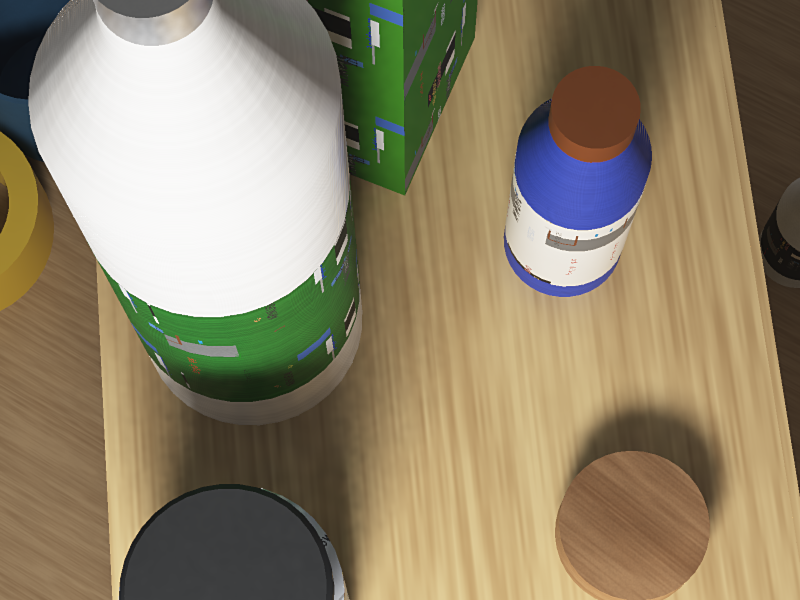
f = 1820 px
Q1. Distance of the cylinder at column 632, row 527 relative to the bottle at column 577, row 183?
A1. Best guess: 0.14 meters.

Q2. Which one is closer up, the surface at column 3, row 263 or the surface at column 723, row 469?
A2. Closer: the surface at column 723, row 469

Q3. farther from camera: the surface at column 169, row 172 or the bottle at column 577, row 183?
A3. The bottle at column 577, row 183.

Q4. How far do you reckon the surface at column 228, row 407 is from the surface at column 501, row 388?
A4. Around 0.11 meters, point to point.

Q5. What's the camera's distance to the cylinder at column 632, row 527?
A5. Maybe 0.69 meters.

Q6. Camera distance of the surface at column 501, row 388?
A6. I'd estimate 0.73 meters.

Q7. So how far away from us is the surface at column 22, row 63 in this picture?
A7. Looks like 1.10 meters.

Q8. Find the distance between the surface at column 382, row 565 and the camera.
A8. 0.71 meters from the camera.

